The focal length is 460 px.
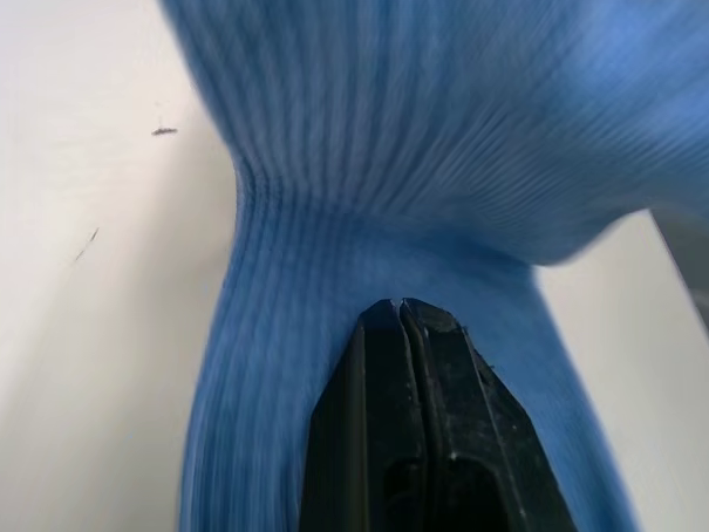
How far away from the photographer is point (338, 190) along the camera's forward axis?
0.093 metres

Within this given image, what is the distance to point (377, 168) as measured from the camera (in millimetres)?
87

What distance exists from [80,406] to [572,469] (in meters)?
0.098

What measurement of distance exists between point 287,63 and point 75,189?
0.086 m

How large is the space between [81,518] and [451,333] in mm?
69

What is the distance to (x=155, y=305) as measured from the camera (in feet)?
0.330

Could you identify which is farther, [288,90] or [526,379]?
[526,379]

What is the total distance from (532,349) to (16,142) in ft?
0.488

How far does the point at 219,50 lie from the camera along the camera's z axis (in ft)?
0.209

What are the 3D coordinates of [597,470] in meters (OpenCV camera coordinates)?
(0.051, 0.043, 0.095)

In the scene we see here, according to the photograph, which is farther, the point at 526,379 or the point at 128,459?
the point at 526,379

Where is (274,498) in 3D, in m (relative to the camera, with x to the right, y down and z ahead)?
(-0.012, 0.036, 0.071)

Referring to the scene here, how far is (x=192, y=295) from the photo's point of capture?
0.327 ft

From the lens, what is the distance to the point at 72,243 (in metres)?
0.112

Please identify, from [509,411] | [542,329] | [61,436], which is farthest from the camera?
[542,329]

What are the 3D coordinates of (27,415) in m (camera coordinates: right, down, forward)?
(-0.062, 0.028, 0.087)

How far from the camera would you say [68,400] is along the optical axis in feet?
0.293

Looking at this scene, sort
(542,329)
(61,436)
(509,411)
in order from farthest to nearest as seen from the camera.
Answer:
(542,329) → (61,436) → (509,411)

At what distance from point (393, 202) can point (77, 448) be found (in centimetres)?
7.6

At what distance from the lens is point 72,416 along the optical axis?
0.087 meters

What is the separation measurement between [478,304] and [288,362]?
0.047m

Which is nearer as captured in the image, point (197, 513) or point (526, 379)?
point (197, 513)

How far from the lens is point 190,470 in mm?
77
